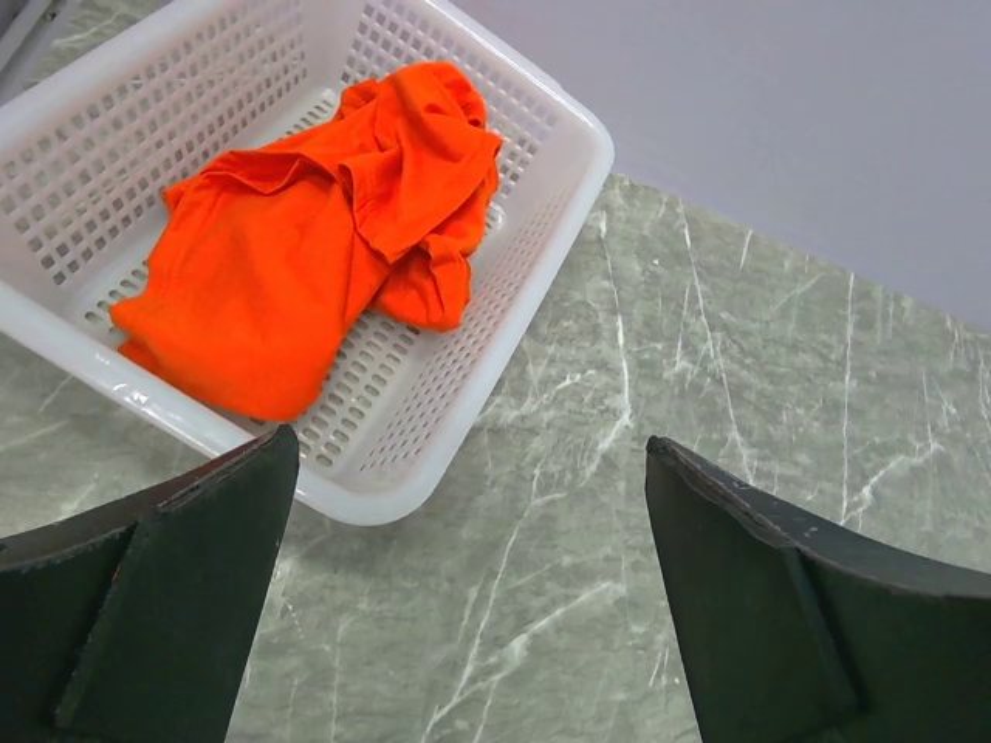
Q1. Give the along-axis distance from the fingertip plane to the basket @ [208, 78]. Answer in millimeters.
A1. 298 mm

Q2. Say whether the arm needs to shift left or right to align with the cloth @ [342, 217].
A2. left

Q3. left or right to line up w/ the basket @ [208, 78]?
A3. left

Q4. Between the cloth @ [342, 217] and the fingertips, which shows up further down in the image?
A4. the fingertips

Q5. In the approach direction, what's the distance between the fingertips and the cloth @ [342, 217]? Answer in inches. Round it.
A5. 9 in

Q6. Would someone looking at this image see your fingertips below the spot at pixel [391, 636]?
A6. no

